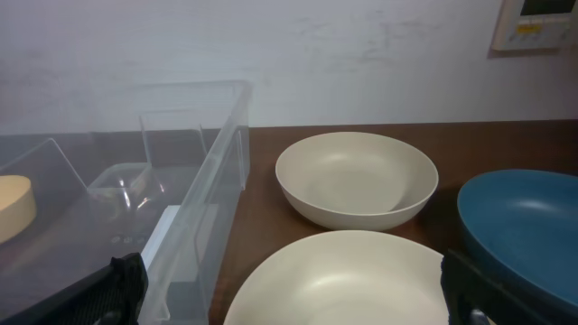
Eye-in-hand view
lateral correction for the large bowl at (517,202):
Right.
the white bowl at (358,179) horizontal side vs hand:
Right.
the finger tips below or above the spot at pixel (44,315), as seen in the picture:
Above.
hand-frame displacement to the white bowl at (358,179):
104 mm right / 133 mm down / 313 mm forward.
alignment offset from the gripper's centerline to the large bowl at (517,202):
277 mm right / 120 mm down.
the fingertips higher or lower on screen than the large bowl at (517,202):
Lower.
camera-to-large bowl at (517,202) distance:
350 mm.
